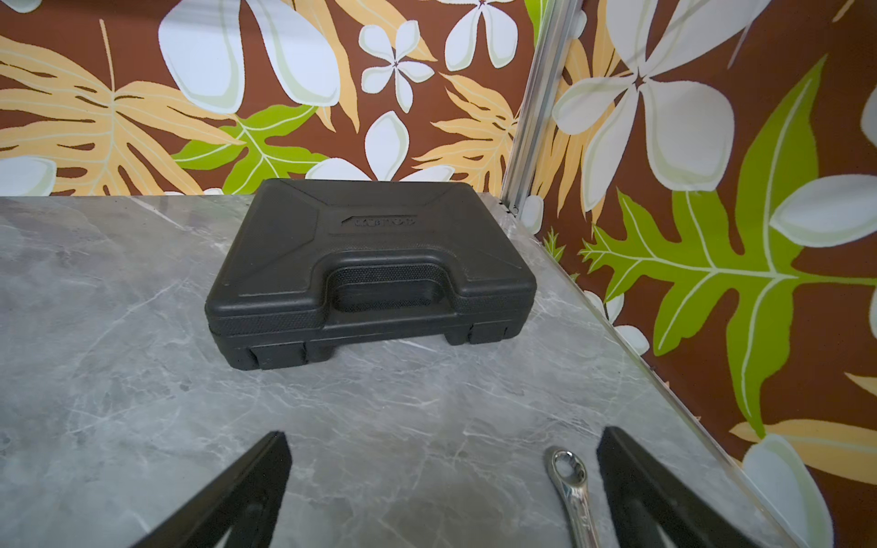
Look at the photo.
From the end effector fingertips to the chrome wrench located at (572,483) it is 5.6 in.
I need to move sideways to line up with the black plastic case located at (369,266), and the move is 2.1 in to the left.
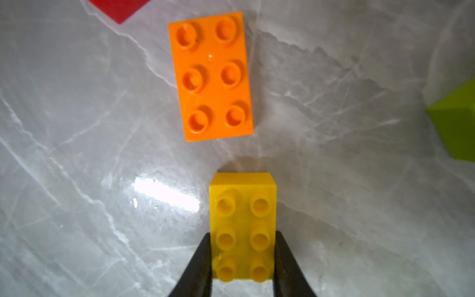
From the end effector fingertips to the orange brick located at (210,77) it is 3.3 in.
I need to move sideways to line up with the yellow brick located at (243,205), and the move is 0.1 in to the right.
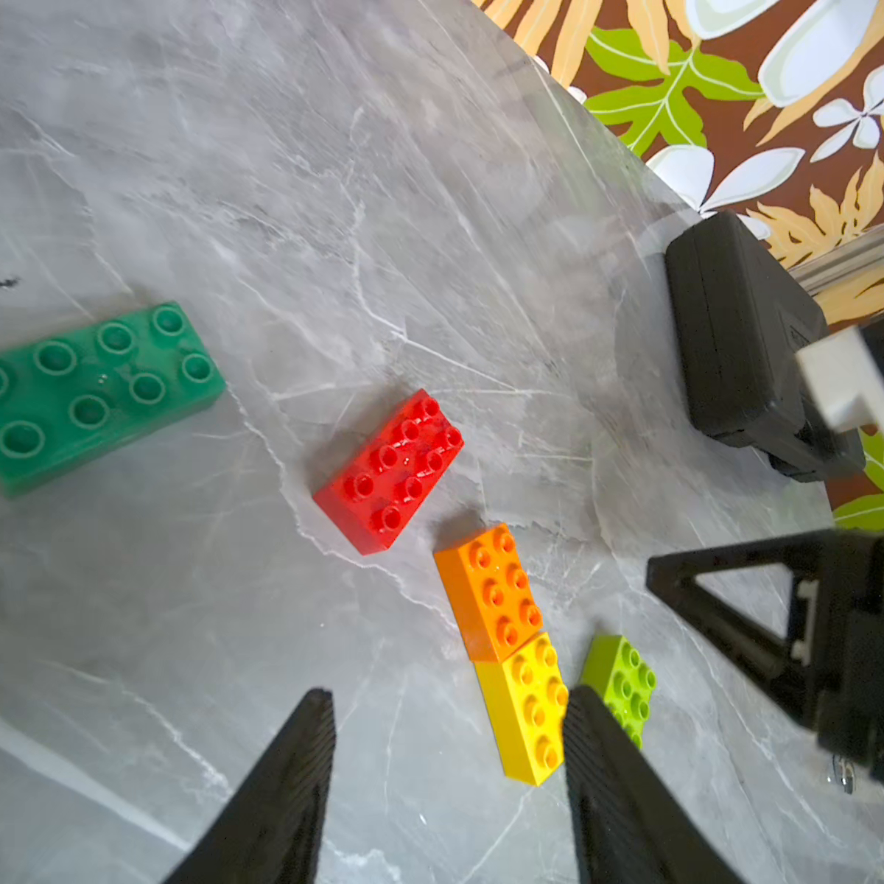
From the end effector fingertips to the dark green brick located at (76,394) it is 5.1 in.
